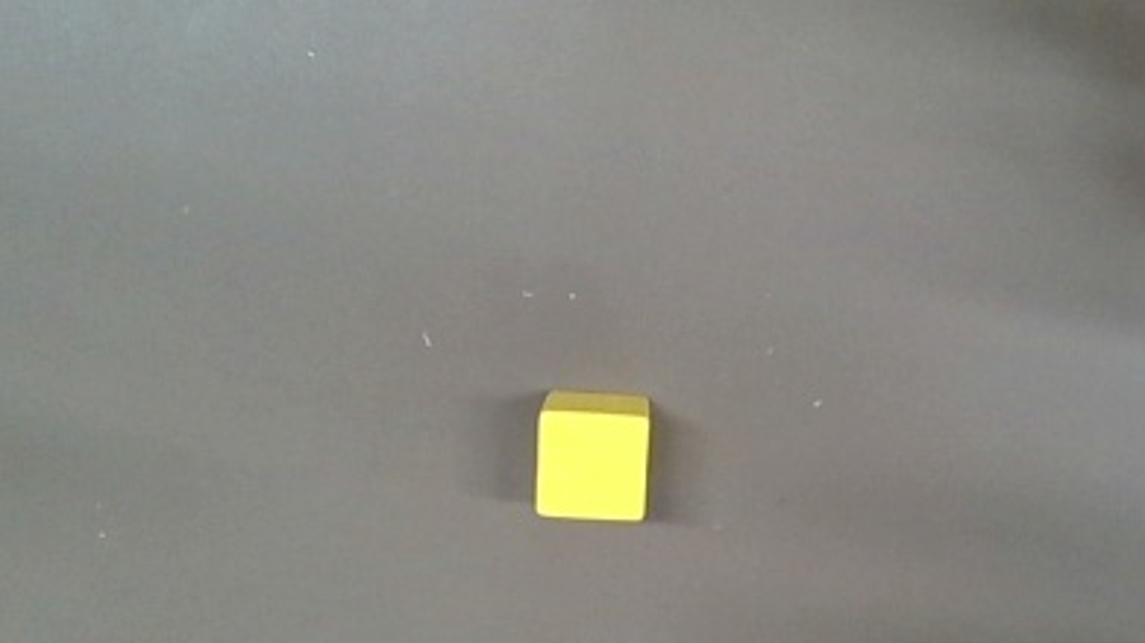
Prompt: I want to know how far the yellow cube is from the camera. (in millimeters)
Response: 515 mm

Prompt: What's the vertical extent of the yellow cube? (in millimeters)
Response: 51 mm

